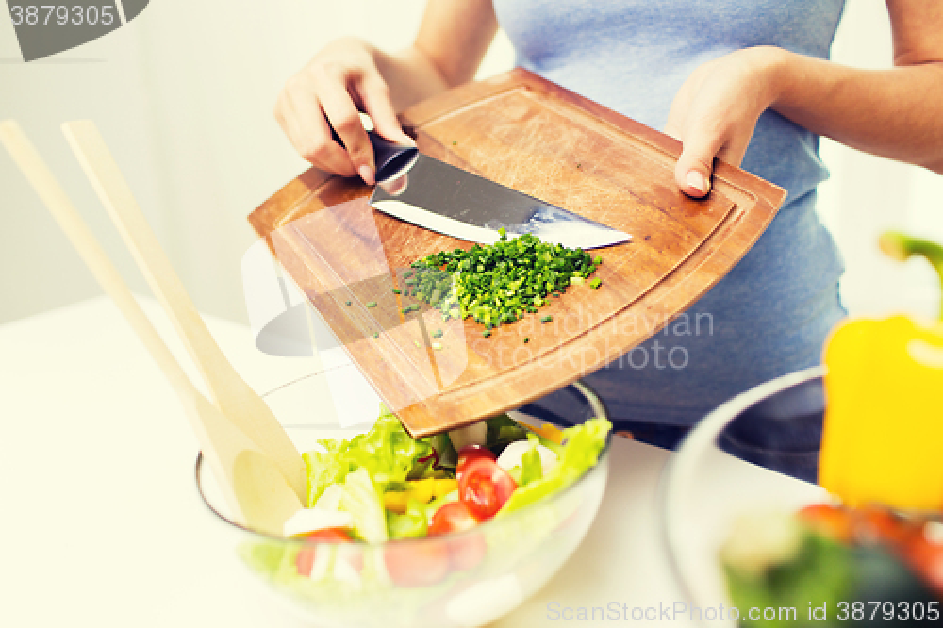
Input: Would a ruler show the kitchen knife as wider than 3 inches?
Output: no
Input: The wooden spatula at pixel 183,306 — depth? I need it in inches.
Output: approximately 16.6 inches
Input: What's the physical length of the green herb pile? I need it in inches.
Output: approximately 5.0 inches
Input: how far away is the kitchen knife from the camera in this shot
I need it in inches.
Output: approximately 24.0 inches
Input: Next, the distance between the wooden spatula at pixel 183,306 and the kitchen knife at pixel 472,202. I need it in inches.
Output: approximately 9.9 inches
